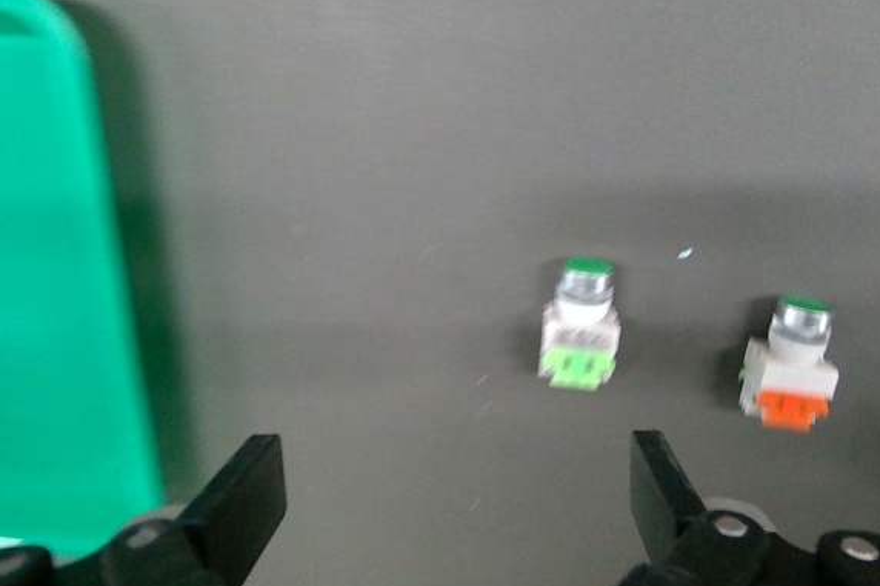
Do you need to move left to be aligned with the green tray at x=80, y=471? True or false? True.
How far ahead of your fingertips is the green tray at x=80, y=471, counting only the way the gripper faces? 0.210 metres.
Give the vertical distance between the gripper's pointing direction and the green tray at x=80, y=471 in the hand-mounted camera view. Down 0.103 metres.
